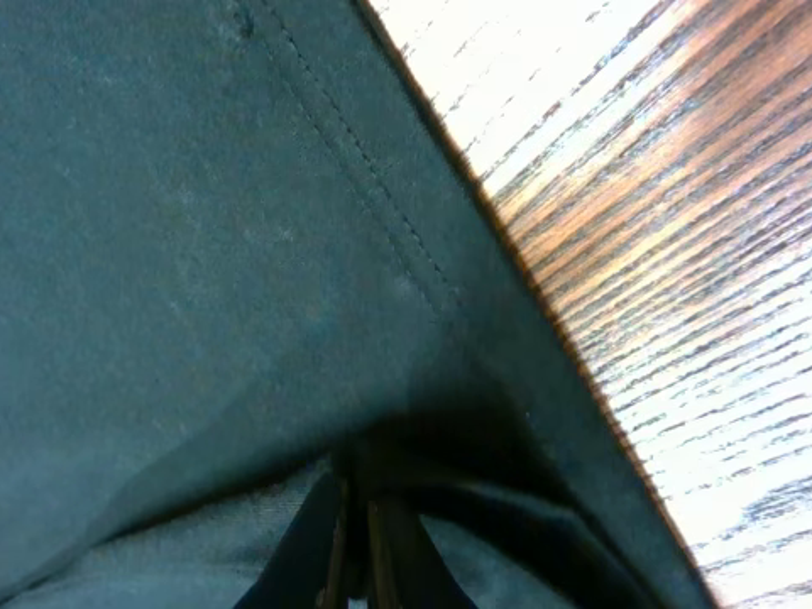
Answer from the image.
the dark fabric at [166, 269] distance along gripper axis:
6 cm.
fingers-to-dark fabric at [166, 269] vertical offset, tool frame:
Up by 2 cm.
lateral correction for the dark fabric at [166, 269]:
Left.
